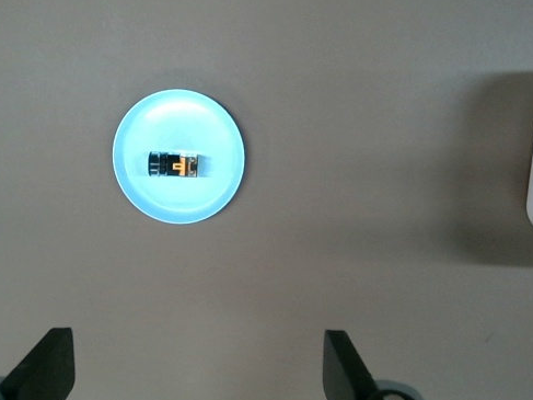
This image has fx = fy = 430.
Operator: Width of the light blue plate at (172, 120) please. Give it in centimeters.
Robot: 18.4 centimeters
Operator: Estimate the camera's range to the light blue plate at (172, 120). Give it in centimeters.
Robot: 58.6 centimeters
